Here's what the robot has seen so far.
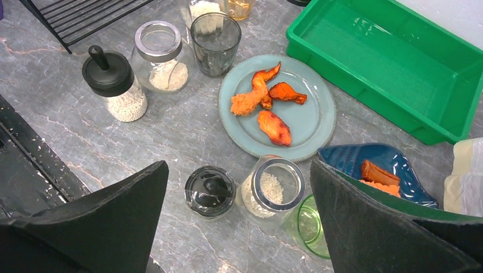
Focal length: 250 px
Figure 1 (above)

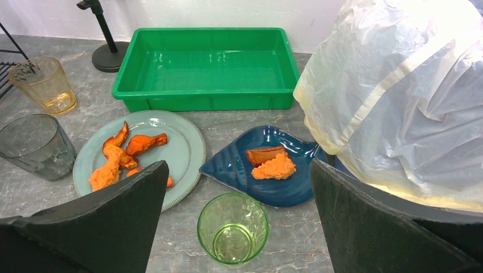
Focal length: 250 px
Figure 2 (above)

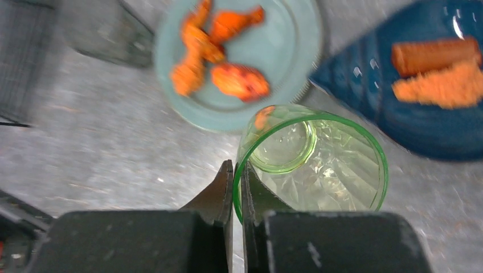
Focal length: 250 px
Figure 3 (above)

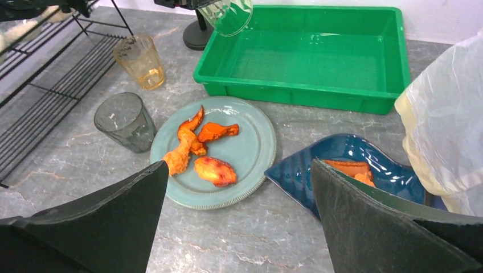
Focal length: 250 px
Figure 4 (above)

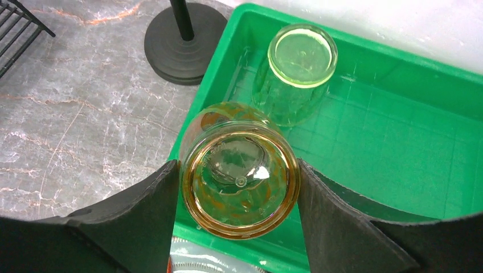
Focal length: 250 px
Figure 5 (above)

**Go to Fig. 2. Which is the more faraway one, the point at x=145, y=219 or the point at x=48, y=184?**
The point at x=48, y=184 lies farther out.

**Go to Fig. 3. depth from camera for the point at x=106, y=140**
Maybe 15.1 inches.

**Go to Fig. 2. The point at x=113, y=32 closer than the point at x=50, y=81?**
no

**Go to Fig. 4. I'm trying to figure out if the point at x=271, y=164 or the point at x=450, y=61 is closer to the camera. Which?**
The closer one is the point at x=450, y=61.

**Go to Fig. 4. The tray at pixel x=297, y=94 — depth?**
Around 17.3 inches.

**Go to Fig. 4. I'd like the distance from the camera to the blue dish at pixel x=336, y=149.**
About 15.1 inches.

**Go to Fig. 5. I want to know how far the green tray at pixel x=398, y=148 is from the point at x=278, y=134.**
9.1 inches or so.

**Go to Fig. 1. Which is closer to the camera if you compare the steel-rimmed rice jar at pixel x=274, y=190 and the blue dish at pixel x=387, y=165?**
The steel-rimmed rice jar sits closer.

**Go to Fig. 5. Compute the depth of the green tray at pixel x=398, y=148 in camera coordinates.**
Approximately 11.5 inches.

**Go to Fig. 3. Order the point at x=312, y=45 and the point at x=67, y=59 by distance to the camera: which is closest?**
It looks like the point at x=312, y=45 is nearer.

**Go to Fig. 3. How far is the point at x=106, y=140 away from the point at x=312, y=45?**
Roughly 12.9 inches.

